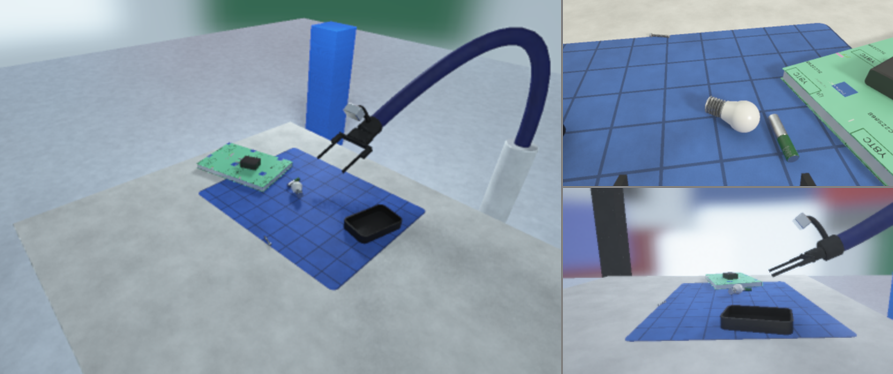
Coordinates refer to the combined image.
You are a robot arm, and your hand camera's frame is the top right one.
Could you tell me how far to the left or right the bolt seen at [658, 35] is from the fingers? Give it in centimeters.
left by 7.9
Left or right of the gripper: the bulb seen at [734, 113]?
right
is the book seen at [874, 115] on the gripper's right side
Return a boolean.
true
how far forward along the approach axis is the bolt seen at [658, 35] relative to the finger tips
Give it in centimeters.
25.2
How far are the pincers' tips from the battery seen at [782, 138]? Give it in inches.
3.8
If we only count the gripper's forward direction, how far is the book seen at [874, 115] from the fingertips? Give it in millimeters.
91
